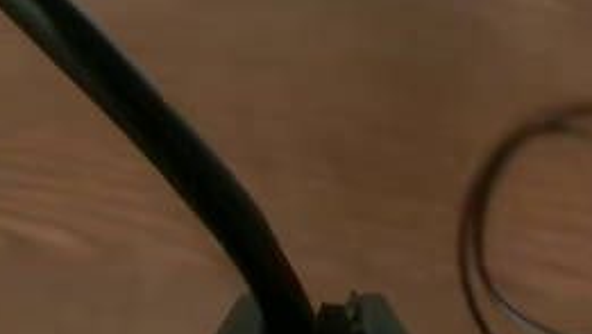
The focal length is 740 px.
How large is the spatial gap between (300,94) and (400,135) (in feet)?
0.25

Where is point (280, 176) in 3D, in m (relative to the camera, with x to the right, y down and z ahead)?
(-0.010, 0.005, 0.498)

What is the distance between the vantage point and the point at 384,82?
52.4 cm

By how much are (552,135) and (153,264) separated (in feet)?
0.93

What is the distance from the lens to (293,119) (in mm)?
512

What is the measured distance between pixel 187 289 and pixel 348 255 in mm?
103

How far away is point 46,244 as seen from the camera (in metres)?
0.48

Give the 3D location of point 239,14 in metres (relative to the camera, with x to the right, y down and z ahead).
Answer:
(-0.042, -0.113, 0.539)

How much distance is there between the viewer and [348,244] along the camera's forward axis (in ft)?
1.59

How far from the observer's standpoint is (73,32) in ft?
0.24

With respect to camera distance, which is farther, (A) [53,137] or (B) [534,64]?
(B) [534,64]

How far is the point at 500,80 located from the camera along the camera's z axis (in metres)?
0.53

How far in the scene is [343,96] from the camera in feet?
1.71

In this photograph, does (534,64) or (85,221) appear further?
(534,64)

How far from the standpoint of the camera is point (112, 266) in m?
0.47

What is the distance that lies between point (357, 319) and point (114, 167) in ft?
1.40

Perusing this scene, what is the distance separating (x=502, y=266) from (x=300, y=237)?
0.13m

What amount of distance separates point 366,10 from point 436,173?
13.5 centimetres

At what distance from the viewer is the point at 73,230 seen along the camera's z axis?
0.48m

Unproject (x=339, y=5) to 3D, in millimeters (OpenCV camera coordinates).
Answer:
(33, -121, 545)
